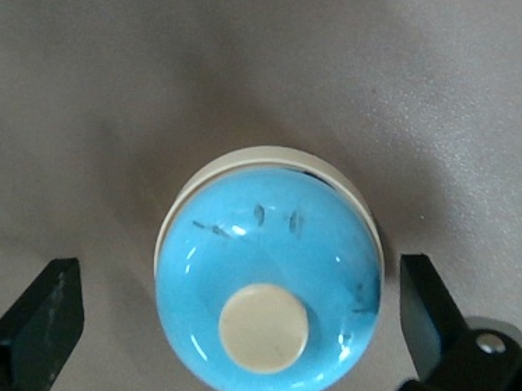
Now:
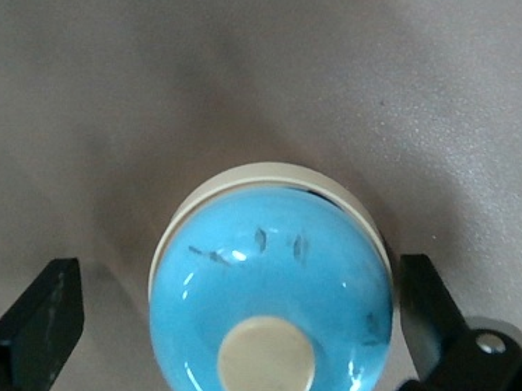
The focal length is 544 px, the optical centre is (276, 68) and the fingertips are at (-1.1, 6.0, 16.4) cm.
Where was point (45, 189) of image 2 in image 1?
[57, 172]
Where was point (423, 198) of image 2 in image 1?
[412, 180]
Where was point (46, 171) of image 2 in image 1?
[58, 154]
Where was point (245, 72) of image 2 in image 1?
[245, 61]
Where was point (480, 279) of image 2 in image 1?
[465, 257]
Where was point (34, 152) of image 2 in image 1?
[46, 136]
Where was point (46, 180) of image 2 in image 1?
[58, 163]
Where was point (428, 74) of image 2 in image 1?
[418, 64]
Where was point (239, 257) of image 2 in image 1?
[239, 231]
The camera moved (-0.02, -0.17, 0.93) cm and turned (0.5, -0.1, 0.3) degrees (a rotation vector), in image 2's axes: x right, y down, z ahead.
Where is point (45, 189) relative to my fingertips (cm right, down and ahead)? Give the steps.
Match in image 1: (57, 172)
Lens distortion: small
Corrected for the turn = (57, 172) rotated by (-0.5, 0.1, -0.3) degrees = (58, 178)
Parallax in x = 58 - 45 = 13 px
Pixels from centre = 58 - 276 = -218 px
Depth = (focal length × move right - pixels from centre × move ahead) / parallax = (544 × (-0.02) - (-218) × 0.93) / 13 = (-10.88 - (-202.74)) / 13 = 191.86 / 13 = 14.8 cm
Right of the camera = (x - centre x) × depth / focal length = (45 - 276) × 14.8 / 544 = -6.3 cm
Down from the camera = (y - centre y) × depth / focal length = (189 - 68) × 14.8 / 544 = 3.3 cm
Offset = (right, down, depth) - fingertips = (-6.3, 3.3, 14.8) - (-1.1, 6.0, 16.4) = (-5.2, -2.7, -1.6) cm
Would closing now pinch that exact spot? no
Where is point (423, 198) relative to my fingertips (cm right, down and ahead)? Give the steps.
Match in image 1: (412, 180)
Lens distortion: small
Corrected for the turn = (412, 180) rotated by (-0.5, 0.1, -0.3) degrees = (414, 184)
Parallax in y = 184 - 198 = -14 px
Pixels from centre = 184 - 68 = 116 px
Depth = (focal length × move down - pixels from centre × move ahead) / parallax = (544 × (-0.17) - 116 × 0.93) / (-14) = (-92.48 - 107.88) / (-14) = -200.36 / (-14) = 14.3 cm
Right of the camera = (x - centre x) × depth / focal length = (423 - 276) × 14.3 / 544 = 3.9 cm
Down from the camera = (y - centre y) × depth / focal length = (198 - 68) × 14.3 / 544 = 3.4 cm
Offset = (right, down, depth) - fingertips = (3.9, 3.4, 14.3) - (-1.1, 6.0, 16.4) = (5.0, -2.6, -2.1) cm
Would closing now pinch that exact spot? no
